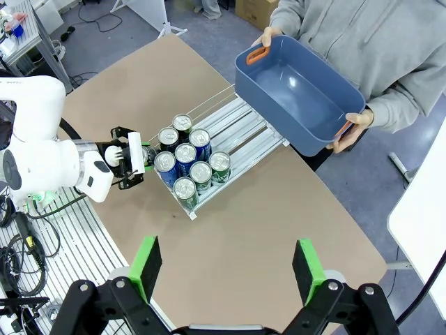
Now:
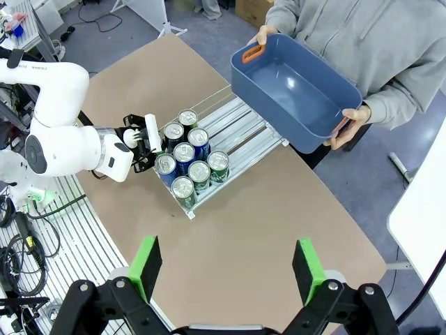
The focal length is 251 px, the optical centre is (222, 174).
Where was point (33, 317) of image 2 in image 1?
[33, 317]
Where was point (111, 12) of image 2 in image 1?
[111, 12]
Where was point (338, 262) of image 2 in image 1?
[338, 262]
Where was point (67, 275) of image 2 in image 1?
[68, 275]
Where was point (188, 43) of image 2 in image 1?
[188, 43]
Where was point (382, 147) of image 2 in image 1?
[382, 147]
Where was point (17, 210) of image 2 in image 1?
[17, 210]
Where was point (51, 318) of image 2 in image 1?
[51, 318]
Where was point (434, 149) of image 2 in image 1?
[434, 149]
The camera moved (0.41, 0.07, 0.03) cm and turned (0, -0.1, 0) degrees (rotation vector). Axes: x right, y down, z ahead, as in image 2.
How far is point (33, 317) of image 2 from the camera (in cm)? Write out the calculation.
In image 1: (33, 317)
Lens distortion: too large to triangulate
Estimated depth ≈ 62.0 cm
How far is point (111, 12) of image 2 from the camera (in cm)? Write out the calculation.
In image 1: (111, 12)
Lens distortion: too large to triangulate
Estimated depth ≈ 216.6 cm
